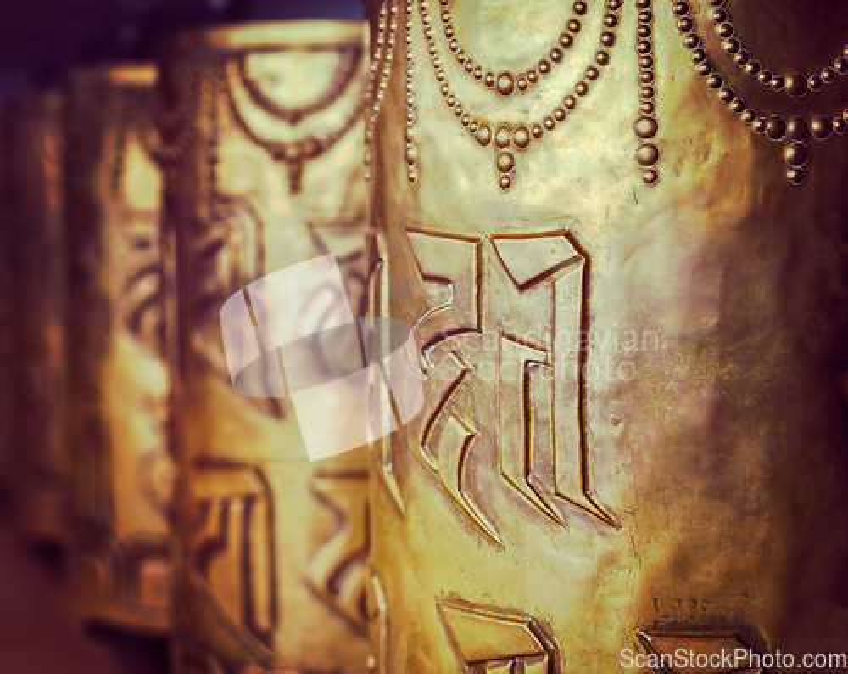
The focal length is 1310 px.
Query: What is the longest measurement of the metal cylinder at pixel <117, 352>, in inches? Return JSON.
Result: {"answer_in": 18.9}
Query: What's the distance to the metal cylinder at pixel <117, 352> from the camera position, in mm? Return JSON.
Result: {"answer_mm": 1118}
